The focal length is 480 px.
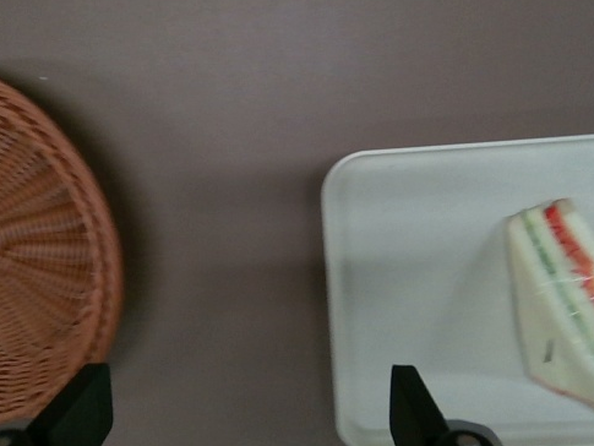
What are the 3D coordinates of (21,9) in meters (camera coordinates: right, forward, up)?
(-0.203, 0.344, 0.158)

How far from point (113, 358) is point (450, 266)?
11.71 inches

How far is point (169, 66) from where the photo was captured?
0.351m

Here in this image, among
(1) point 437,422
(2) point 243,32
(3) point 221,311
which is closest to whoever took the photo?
(1) point 437,422

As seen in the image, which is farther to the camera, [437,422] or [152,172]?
[152,172]

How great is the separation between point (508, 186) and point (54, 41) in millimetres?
360

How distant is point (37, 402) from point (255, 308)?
7.21 inches

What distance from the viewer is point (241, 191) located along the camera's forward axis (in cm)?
37.3

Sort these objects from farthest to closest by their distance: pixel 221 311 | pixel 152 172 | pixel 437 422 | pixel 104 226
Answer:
pixel 221 311, pixel 152 172, pixel 104 226, pixel 437 422

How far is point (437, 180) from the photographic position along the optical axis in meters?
0.364

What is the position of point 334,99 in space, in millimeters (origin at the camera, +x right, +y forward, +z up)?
(28, 353, 92)

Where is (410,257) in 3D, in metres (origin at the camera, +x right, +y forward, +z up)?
(0.091, 0.380, -0.028)

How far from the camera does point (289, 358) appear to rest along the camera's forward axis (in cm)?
40.8

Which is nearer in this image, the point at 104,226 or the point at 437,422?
the point at 437,422

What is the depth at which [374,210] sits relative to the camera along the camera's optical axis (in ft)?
1.221

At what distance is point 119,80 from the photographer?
1.162ft

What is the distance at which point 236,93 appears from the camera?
0.354 m

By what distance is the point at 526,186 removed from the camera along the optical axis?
36.3 centimetres

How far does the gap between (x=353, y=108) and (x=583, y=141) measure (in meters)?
0.172

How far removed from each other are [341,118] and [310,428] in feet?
0.891

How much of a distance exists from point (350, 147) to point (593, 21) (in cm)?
18.9

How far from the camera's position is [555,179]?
360 millimetres

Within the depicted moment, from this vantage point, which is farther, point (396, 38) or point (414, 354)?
point (414, 354)
